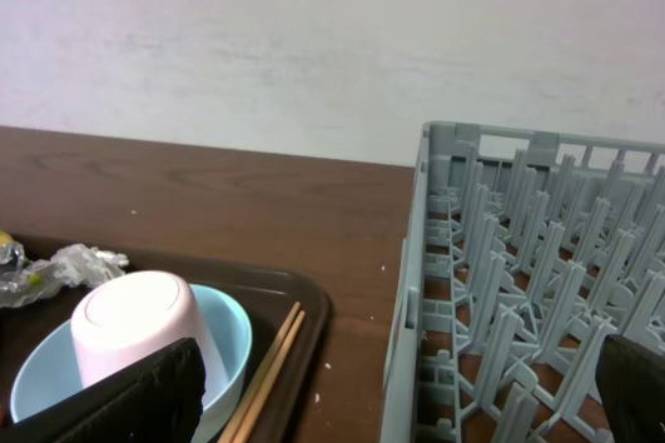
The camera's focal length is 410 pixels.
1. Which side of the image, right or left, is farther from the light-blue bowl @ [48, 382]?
right
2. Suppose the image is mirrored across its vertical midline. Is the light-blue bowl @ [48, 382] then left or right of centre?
right
